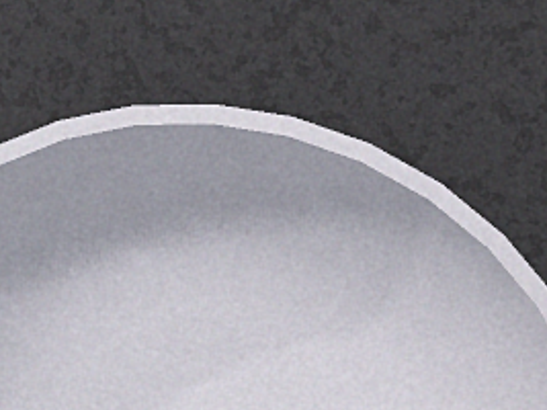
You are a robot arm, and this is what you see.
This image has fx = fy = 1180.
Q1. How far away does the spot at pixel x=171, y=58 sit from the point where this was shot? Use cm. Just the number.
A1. 21.5

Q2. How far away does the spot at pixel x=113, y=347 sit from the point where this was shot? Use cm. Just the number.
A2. 22.2

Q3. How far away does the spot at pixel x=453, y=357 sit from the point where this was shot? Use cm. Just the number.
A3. 20.9

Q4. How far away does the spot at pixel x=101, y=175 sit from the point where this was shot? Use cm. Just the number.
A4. 20.0

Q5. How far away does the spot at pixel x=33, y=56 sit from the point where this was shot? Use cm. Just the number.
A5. 21.6

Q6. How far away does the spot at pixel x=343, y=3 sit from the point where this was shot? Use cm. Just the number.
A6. 21.0

